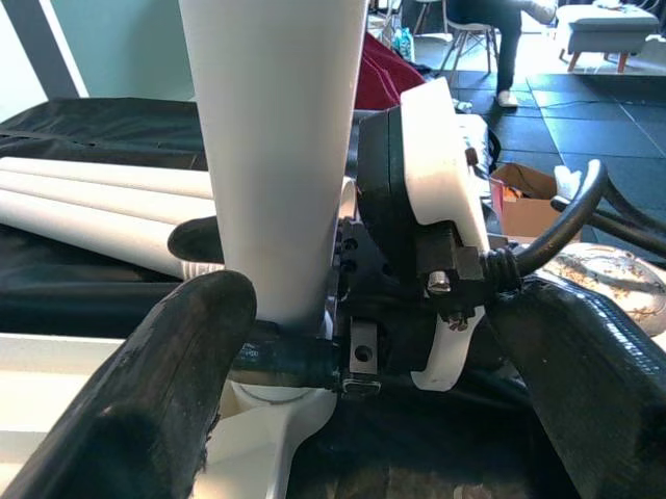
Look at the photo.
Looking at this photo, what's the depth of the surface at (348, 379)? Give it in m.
0.157 metres
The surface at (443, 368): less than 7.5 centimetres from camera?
nope
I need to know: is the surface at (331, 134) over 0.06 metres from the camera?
yep
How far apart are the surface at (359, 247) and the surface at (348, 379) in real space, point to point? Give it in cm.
5.0 centimetres
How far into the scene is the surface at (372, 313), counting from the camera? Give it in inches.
6.1 inches
